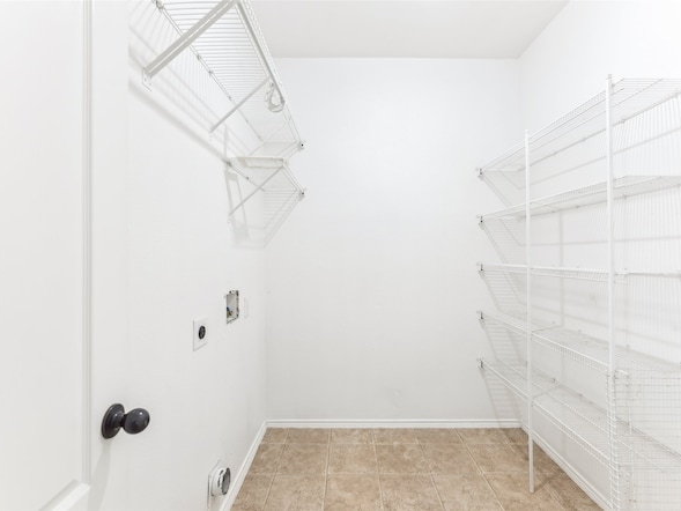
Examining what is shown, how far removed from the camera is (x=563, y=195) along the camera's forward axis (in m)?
1.55

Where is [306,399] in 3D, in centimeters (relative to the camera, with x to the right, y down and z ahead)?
(-25, 107, 239)

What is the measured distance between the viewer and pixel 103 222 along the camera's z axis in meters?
0.59

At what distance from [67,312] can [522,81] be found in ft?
9.65

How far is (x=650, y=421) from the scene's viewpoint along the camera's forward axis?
1379mm

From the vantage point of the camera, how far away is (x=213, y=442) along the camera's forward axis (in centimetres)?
145

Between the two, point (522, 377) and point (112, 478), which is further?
point (522, 377)

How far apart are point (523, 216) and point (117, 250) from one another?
2461 millimetres

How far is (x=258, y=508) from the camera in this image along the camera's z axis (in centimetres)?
164

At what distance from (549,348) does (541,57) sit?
1.93 metres

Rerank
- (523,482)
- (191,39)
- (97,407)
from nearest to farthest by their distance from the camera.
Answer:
(97,407) < (191,39) < (523,482)

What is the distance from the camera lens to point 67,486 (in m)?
0.52

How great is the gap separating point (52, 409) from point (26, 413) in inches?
2.0

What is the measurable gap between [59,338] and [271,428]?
85.9 inches

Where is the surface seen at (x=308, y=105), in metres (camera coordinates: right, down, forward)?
(-0.25, -1.13, 2.41)

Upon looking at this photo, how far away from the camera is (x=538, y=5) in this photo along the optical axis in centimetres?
193

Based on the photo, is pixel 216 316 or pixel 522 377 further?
pixel 522 377

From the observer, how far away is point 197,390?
130 cm

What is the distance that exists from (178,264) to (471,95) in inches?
92.9

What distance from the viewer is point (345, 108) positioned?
242cm

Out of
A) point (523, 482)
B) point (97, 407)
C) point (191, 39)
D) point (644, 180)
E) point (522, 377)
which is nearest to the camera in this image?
point (97, 407)

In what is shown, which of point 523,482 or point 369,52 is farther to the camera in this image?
point 369,52

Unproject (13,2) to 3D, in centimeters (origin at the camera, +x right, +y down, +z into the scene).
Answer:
(-46, -35, 44)
